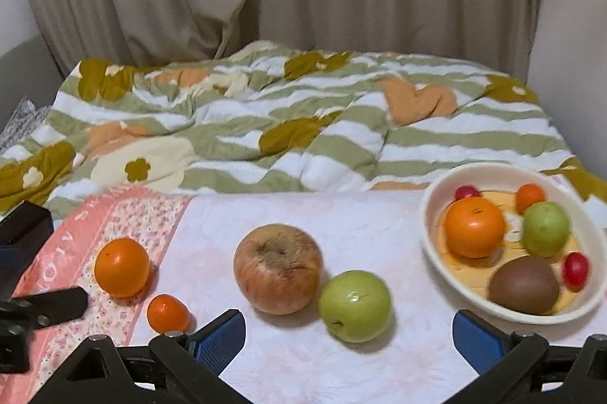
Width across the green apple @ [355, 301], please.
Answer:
5.2 cm.
